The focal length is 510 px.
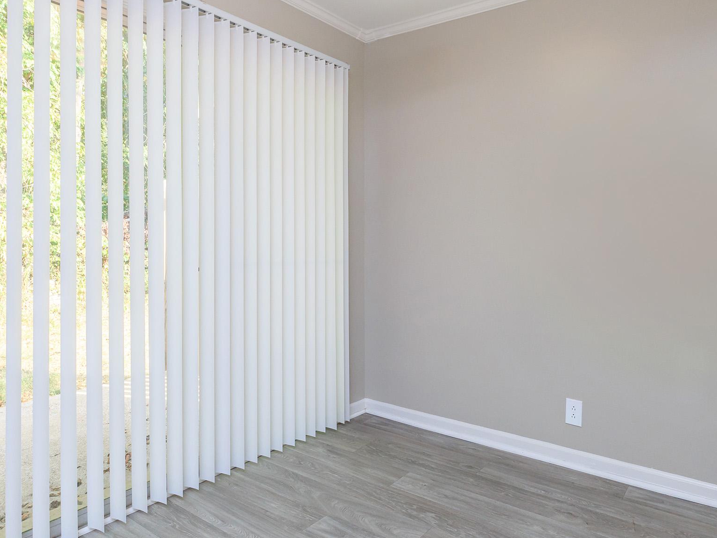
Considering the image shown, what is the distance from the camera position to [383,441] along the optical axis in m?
3.18

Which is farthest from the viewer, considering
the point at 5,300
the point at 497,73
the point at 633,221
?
the point at 497,73

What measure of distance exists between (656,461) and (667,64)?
77.6 inches

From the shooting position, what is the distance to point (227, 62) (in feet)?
8.73

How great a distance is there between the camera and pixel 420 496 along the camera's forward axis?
2502 mm

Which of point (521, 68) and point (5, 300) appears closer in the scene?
point (5, 300)

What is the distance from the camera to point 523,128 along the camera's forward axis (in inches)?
112

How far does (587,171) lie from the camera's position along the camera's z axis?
8.62ft

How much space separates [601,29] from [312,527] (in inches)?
110

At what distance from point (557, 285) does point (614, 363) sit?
500mm

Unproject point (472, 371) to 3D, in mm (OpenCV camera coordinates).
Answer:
(717, 630, 3144)

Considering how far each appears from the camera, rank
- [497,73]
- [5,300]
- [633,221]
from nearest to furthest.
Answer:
[5,300] → [633,221] → [497,73]

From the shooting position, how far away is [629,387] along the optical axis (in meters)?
2.54

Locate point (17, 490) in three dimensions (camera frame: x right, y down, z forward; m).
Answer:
(-1.24, 0.81, 2.05)

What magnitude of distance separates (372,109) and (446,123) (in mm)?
645

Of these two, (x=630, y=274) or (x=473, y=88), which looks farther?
(x=473, y=88)

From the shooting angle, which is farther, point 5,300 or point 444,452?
point 444,452

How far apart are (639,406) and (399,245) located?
173 centimetres

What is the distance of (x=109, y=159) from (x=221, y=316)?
35.7 inches

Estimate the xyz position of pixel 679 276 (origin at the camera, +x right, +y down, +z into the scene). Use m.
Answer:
(1.57, 0.04, 2.36)

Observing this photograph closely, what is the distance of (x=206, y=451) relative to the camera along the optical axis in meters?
2.67

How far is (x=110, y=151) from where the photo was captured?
2.28 m

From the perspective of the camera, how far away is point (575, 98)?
8.71 feet
